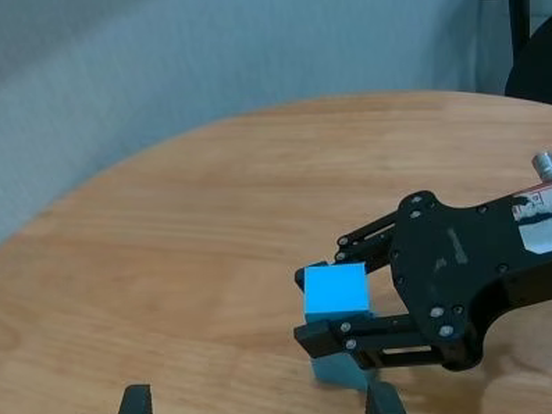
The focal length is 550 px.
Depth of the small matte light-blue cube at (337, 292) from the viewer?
26.2 centimeters
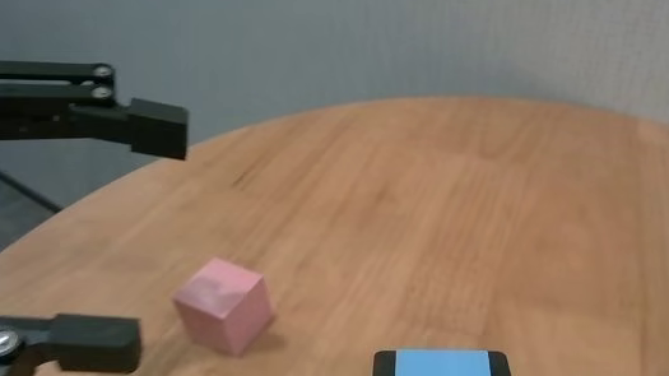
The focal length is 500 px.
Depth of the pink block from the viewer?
22.7 centimeters
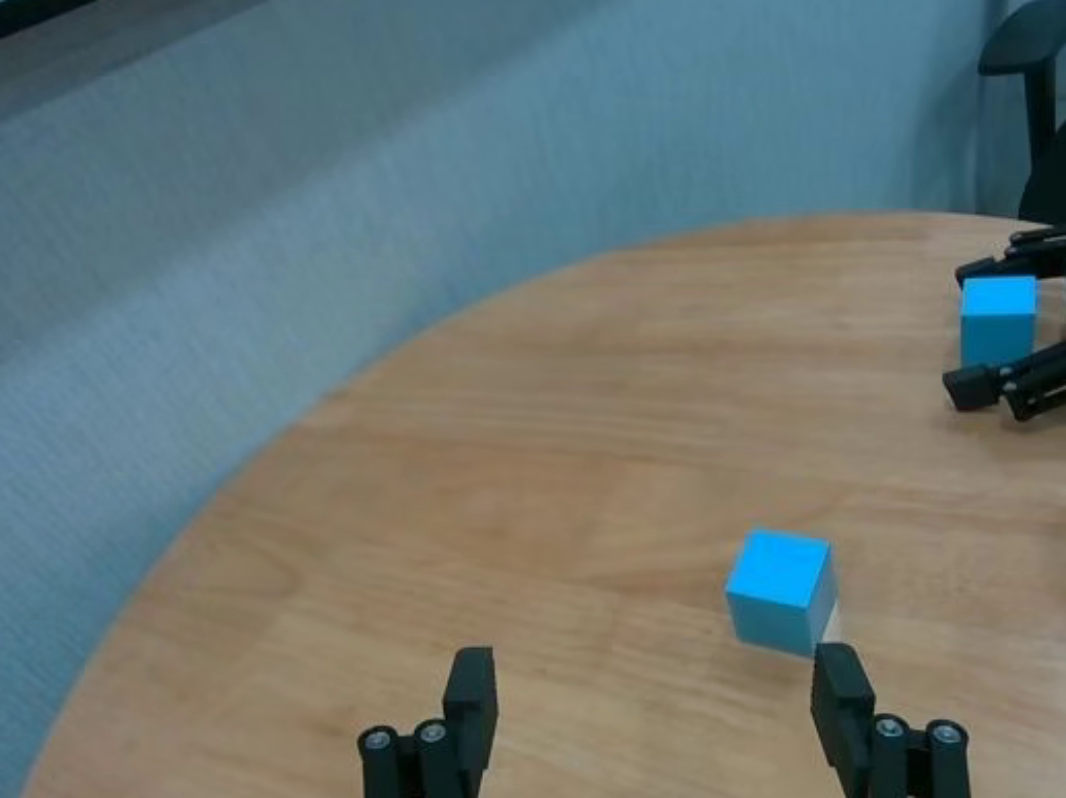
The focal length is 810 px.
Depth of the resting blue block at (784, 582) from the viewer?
28.1 centimeters
